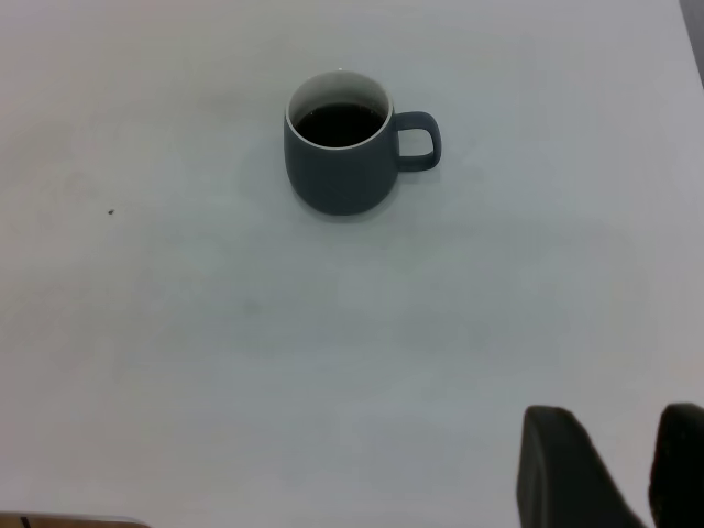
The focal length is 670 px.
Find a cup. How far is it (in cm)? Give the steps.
Pixel: (337, 177)
Opposite edges: (312, 77), (389, 191)
Size in pixels = √((389 - 312)² + (191 - 77)²) = 138 px
True size ≈ 11.4 cm
Distance = focal length × true size / size in pixels = 670 × 11.4 / 138 = 55.3 cm
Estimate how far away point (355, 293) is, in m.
0.548
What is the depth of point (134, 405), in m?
0.505
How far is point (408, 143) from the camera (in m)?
0.619
